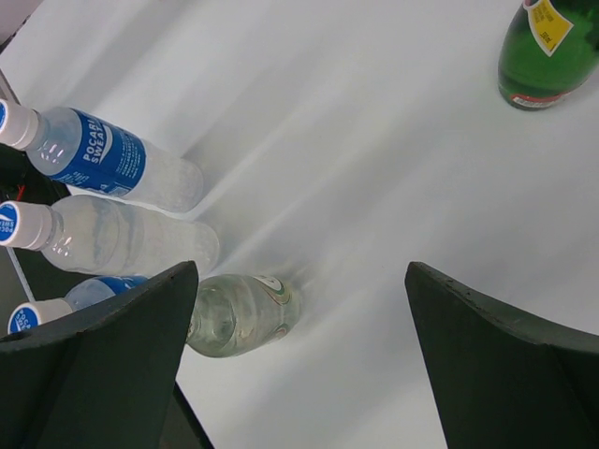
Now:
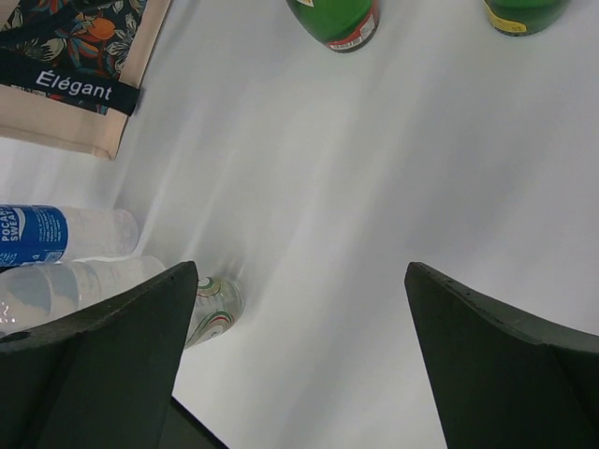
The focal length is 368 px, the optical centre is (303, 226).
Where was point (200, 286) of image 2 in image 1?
[275, 290]
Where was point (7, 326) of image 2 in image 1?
[60, 259]
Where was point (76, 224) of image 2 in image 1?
[151, 164]
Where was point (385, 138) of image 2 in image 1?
[527, 214]
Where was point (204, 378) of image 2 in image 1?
[220, 376]
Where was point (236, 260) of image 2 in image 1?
[307, 269]
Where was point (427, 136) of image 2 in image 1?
[576, 231]
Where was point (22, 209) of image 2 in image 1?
[112, 129]
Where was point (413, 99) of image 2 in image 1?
[574, 187]
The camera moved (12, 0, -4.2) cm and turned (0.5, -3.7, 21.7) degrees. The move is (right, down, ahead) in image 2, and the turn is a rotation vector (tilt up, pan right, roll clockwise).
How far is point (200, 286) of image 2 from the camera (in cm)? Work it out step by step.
In image 1: (275, 290)
Lens distortion: small
Without the rotation = (275, 290) rotated by (-0.5, 3.7, -21.7) degrees = (324, 295)
Shift in x = 324 - 200 = 124 px
Pixels from centre = 324 - 303 = 21 px
Depth = (focal length * move right - pixels from centre * move ahead) / shift = (368 * 12 - 21 * (-4.2)) / 124 = (4416 - (-88.2)) / 124 = 4504.2 / 124 = 36.3 cm
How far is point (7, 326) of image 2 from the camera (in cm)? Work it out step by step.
In image 1: (60, 259)
Lens distortion: small
Without the rotation = (60, 259) rotated by (-0.5, 3.7, -21.7) degrees = (120, 341)
Shift in x = 120 - 7 = 113 px
Pixels from centre = 120 - 303 = -183 px
Depth = (focal length * move right - pixels from centre * move ahead) / shift = (368 * 12 - (-183) * (-4.2)) / 113 = (4416 - 768.6) / 113 = 3647.4 / 113 = 32.3 cm
